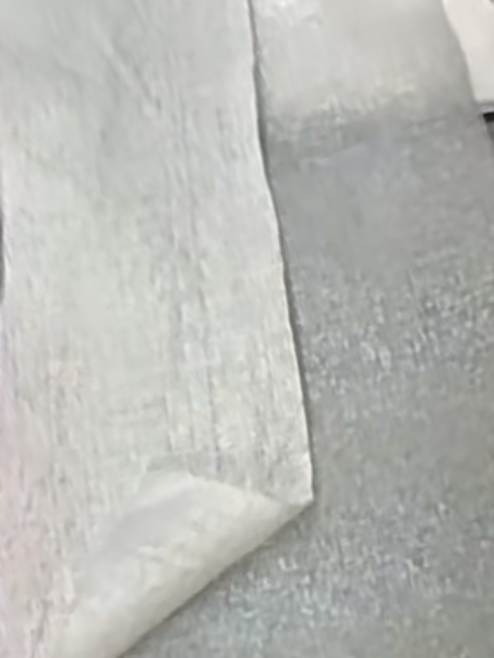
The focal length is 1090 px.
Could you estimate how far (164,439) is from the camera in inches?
7.25

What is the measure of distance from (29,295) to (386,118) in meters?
0.072

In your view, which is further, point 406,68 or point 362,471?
point 406,68

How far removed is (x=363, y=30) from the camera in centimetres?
21.7

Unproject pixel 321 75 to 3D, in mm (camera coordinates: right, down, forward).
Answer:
(14, -48, 212)

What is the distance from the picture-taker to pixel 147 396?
187mm

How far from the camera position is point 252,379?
0.184 metres

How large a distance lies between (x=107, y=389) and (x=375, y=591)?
0.056 metres

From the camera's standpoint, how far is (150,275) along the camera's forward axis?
0.193 m

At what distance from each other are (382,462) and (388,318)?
24mm

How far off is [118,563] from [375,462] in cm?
4.5

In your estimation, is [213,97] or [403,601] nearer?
[403,601]

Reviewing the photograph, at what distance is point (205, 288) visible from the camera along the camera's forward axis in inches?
7.55

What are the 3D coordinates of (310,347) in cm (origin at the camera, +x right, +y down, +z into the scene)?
(1.1, 0.3, 18.8)

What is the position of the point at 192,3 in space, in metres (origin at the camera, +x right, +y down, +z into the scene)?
(-0.011, -0.064, 0.218)

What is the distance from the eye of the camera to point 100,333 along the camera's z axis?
0.192m

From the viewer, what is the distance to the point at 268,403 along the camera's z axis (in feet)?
0.600

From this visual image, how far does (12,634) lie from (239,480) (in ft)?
0.156

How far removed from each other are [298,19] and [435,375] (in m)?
0.080

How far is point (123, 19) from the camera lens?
0.705 ft
